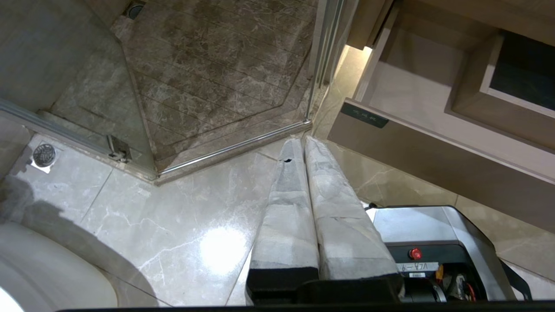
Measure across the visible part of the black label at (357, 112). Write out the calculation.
Real size ~ 9.3 cm
Edges: (342, 106), (385, 124)
Size in the image = sqrt((385 - 342)**2 + (124 - 106)**2) = 47 px
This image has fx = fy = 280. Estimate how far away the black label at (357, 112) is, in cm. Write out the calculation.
Distance from the camera = focal length * real size / size in the image = 280 * 9.3 / 47 = 55.4 cm
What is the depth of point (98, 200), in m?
0.91
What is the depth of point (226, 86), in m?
1.00
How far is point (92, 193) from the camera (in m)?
0.91
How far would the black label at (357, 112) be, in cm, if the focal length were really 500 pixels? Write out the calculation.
Distance from the camera = focal length * real size / size in the image = 500 * 9.3 / 47 = 98.9 cm
